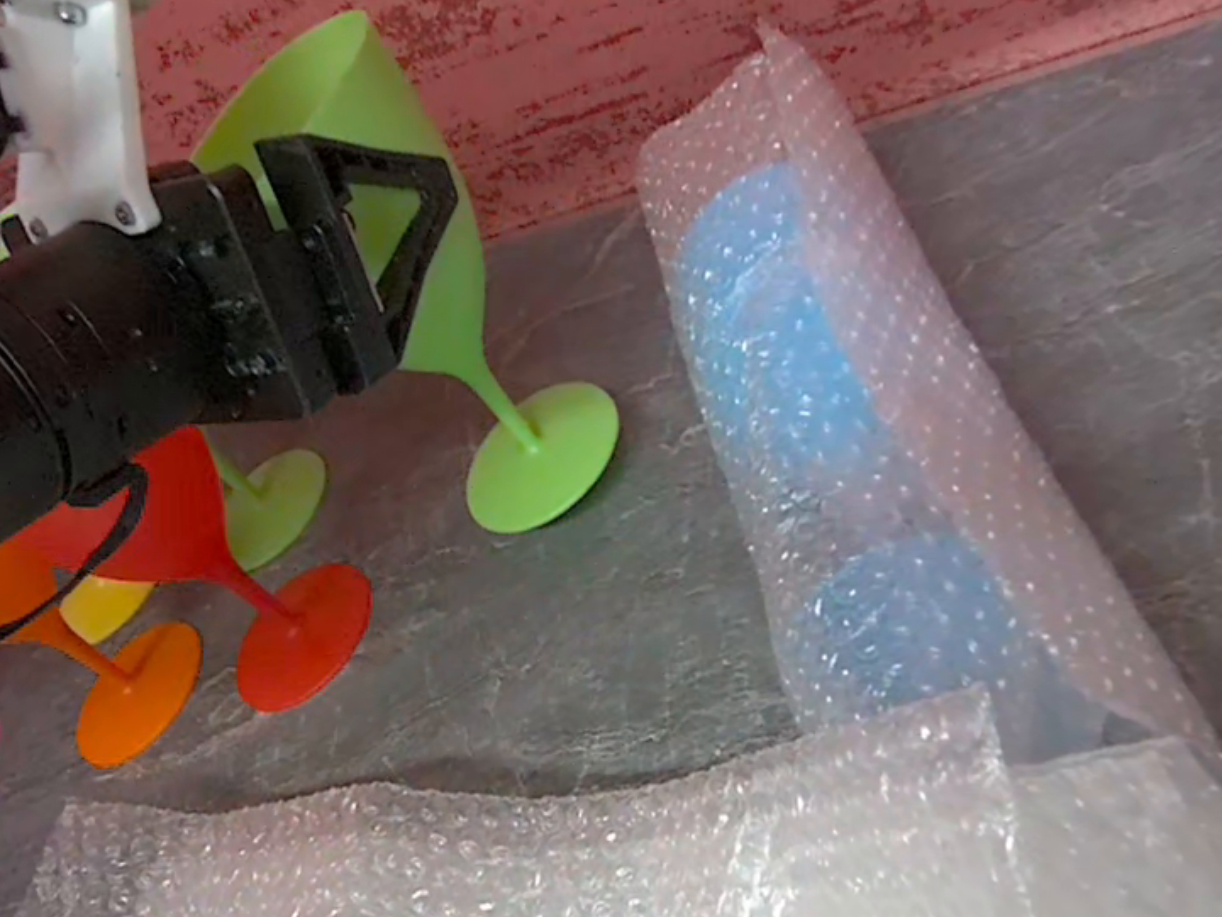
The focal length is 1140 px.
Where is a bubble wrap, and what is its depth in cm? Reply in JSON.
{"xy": [934, 573], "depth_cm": 28.6}
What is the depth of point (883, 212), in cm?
38.7
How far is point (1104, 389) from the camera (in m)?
0.40
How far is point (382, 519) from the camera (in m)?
0.55
